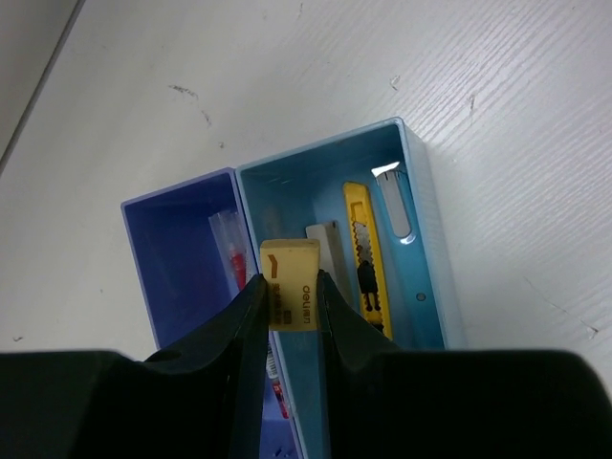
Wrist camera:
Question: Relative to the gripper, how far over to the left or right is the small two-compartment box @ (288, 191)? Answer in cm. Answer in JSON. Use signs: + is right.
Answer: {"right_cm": -0.5}

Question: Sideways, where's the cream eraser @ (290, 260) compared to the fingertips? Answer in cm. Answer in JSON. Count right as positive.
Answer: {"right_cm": -0.1}

